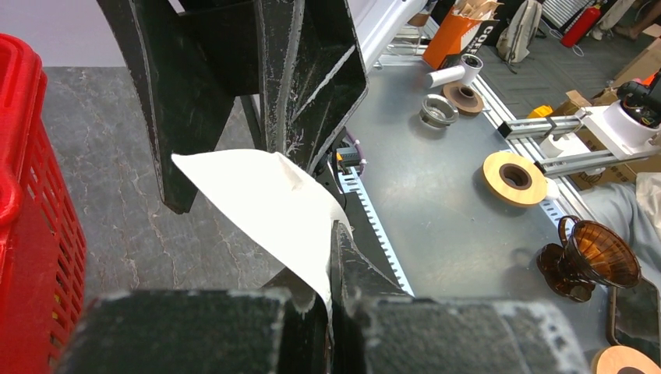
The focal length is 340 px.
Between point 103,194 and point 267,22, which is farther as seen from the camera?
point 103,194

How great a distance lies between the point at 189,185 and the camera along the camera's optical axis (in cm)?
15.4

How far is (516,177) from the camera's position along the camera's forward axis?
0.626 meters

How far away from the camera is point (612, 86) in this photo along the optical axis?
2994 mm

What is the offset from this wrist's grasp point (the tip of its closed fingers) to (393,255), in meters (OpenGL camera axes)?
(0.084, -0.079, -0.334)

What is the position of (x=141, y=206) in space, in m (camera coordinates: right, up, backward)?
(-0.251, -0.025, -0.432)

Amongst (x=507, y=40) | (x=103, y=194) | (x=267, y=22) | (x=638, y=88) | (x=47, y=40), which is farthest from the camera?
(x=507, y=40)

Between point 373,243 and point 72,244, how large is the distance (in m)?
0.349

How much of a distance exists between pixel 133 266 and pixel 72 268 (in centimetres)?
7.8

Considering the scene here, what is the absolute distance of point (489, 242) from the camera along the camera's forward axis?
543 millimetres

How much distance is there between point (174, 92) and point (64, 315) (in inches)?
9.82

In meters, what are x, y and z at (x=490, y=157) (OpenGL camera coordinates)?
(0.291, 0.056, -0.630)

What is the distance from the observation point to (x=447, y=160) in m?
0.634

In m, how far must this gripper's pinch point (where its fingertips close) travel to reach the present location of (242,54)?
0.099

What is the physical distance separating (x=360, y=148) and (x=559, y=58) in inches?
134.51

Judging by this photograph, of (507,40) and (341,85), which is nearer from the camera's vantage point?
(341,85)

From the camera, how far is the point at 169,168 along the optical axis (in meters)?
0.142

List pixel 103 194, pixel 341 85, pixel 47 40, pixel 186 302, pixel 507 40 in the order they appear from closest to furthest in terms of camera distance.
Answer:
pixel 186 302 < pixel 341 85 < pixel 103 194 < pixel 47 40 < pixel 507 40

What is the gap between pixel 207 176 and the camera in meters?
0.091

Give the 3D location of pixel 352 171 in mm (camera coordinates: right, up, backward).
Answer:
(28, 28, -560)

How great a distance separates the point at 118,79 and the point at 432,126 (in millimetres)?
571

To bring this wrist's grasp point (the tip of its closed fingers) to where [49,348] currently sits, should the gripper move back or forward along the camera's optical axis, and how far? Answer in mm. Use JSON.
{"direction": "forward", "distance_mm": 90}

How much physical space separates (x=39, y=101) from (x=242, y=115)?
35.7 centimetres

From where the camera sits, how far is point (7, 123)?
18.7 cm

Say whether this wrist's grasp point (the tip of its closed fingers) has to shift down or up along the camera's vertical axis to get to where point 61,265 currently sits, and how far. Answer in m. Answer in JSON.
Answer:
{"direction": "down", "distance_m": 0.048}

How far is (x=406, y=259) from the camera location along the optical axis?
48.6cm

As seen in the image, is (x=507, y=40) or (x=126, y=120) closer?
(x=126, y=120)
